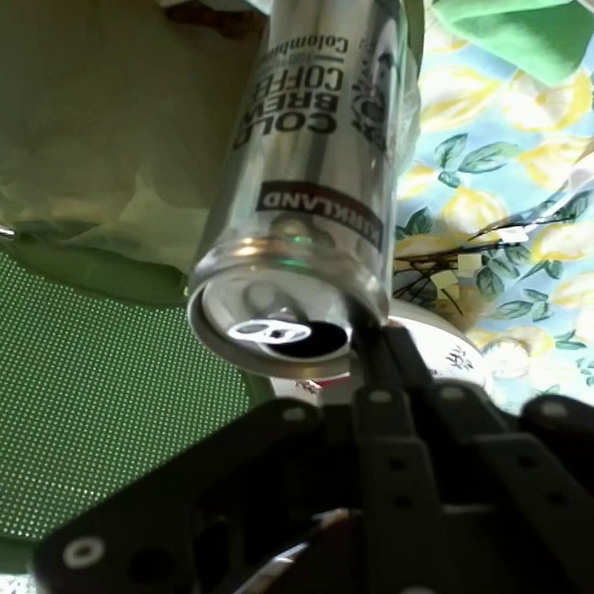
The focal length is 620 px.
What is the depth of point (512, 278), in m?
0.72
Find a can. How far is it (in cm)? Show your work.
Pixel: (311, 154)
Endpoints: (226, 163), (394, 191)
Size in the image = sqrt((394 - 226)^2 + (191 - 163)^2) = 170 px
Physical size ≈ 5.0 cm
Depth = focal length * physical size / size in the image = 620 * 5.0 / 170 = 18.2 cm
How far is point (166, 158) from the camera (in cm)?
38.8
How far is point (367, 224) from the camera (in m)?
0.17
